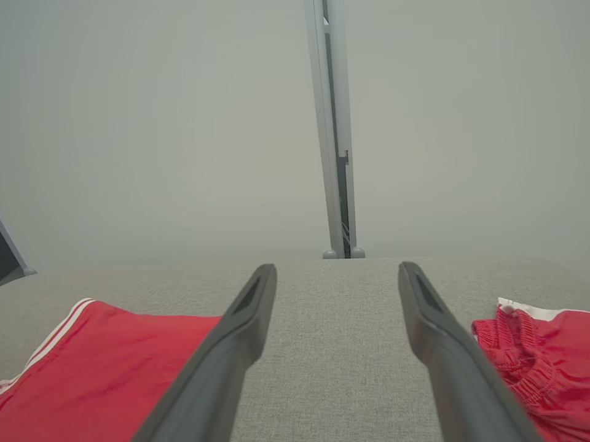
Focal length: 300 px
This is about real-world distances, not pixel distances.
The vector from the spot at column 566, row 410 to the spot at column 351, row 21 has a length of 72 centimeters.
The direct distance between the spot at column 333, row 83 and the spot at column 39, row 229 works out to 94 centimeters.
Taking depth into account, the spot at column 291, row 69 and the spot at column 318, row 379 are 64 centimeters apart.
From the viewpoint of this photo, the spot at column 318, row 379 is 28 centimeters away.
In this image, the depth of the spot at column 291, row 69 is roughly 70 centimeters.
